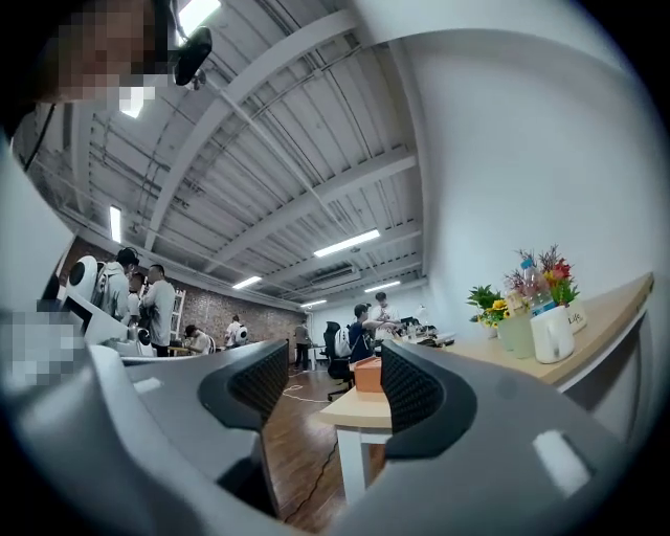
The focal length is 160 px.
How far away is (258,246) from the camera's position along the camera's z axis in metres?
3.48

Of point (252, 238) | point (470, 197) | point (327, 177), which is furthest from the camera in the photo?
point (252, 238)

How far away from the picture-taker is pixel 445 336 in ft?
4.50

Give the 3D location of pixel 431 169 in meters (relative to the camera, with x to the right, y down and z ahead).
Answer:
(1.213, -1.194, 1.597)

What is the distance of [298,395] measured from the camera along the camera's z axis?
2248 millimetres

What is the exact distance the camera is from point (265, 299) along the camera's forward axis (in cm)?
542.5

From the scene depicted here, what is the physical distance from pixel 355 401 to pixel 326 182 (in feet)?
8.00

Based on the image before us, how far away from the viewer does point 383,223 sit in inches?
128.57

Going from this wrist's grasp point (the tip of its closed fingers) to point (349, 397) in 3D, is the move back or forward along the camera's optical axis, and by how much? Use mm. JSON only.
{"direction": "forward", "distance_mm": 234}

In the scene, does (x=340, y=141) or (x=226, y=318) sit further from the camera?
(x=226, y=318)

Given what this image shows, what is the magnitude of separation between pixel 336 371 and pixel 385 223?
2953 millimetres

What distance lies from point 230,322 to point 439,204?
600.7 cm

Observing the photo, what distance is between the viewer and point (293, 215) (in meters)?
2.39

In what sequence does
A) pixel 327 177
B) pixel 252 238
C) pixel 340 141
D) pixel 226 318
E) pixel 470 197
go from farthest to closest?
pixel 226 318
pixel 252 238
pixel 327 177
pixel 340 141
pixel 470 197

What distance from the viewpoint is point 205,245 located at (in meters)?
3.20

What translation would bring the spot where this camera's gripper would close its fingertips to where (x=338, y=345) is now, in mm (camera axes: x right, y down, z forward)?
(76, 1177, 2131)

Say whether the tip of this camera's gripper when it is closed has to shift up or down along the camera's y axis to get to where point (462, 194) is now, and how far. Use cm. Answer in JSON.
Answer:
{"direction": "up", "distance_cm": 73.2}

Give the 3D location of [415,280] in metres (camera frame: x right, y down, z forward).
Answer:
(2.802, 0.520, 5.095)

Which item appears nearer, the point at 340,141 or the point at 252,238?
the point at 340,141

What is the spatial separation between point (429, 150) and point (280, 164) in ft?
6.27

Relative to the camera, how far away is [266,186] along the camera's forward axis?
7.203 ft

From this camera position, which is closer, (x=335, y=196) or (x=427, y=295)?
(x=335, y=196)

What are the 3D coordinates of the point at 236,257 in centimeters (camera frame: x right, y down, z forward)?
(-256.4, -21.0, 373.8)

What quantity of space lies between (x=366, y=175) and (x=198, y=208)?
292.5cm

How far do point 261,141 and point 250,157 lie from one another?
276 millimetres

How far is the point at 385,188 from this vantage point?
8.043 ft

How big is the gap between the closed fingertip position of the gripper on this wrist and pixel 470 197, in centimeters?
168.1
